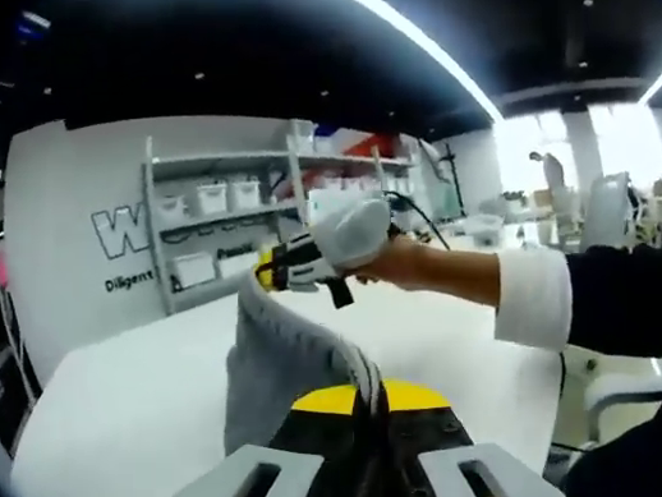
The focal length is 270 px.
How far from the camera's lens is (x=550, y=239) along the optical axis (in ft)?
2.55

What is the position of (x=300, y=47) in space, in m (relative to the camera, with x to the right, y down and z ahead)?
(-0.392, -2.129, 2.289)

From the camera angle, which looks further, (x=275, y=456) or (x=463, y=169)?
(x=463, y=169)

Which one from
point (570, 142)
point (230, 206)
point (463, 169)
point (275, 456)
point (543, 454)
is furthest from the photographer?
point (463, 169)

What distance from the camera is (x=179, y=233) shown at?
2.54 meters

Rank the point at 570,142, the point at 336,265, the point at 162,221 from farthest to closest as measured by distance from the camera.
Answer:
the point at 570,142
the point at 162,221
the point at 336,265

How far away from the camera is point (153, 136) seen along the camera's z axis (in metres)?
2.33

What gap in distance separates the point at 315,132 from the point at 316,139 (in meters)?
0.90

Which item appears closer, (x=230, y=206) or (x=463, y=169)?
(x=230, y=206)

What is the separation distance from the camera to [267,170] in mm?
3321

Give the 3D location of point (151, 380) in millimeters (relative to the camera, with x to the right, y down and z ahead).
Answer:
(-366, 248, 401)

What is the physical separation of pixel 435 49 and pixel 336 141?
242.6 centimetres

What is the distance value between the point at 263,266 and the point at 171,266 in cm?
234.4

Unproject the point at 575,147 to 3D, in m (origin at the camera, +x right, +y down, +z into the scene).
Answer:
(4.698, -2.120, 3.387)

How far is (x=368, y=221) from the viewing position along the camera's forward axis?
230 mm

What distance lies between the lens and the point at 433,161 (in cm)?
201.4

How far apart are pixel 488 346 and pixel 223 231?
2.98 meters

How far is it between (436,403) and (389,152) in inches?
217.97

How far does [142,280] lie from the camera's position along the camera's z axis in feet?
7.23

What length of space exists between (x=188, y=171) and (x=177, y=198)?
1.470 feet

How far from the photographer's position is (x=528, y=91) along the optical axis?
3.35m

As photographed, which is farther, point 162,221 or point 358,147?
point 358,147

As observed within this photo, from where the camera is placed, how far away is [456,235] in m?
1.44
